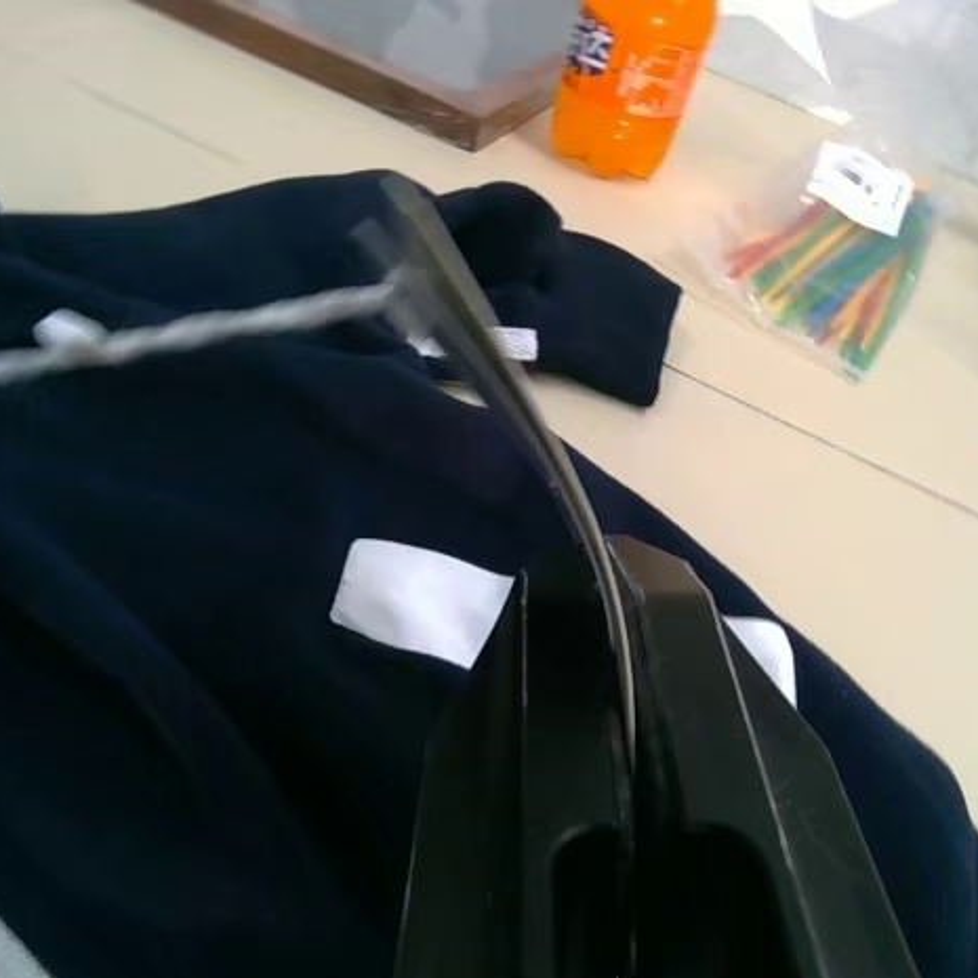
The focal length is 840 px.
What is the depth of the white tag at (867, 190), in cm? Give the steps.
Real size ≈ 4.7 cm
Edges: (817, 165), (905, 209)
Size in the image = √((905 - 817)² + (209 - 165)²) = 98 px
Depth = focal length · real size / size in the image = 840 · 4.7 / 98 = 40.3 cm
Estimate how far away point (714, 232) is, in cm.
38.3
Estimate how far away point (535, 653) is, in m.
0.070
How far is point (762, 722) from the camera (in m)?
0.065
